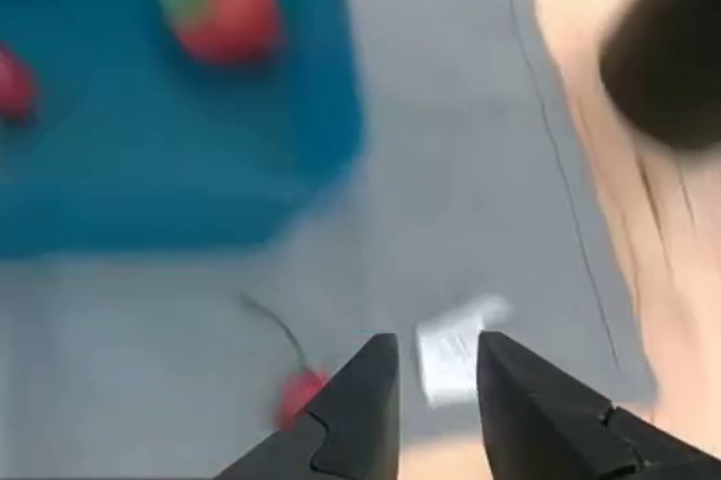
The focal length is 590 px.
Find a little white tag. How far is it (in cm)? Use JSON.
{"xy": [457, 355], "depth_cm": 20.7}
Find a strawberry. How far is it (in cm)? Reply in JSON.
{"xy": [221, 2], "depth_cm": 18.9}
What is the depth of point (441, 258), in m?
0.218
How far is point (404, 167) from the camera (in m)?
0.226
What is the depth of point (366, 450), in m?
0.065
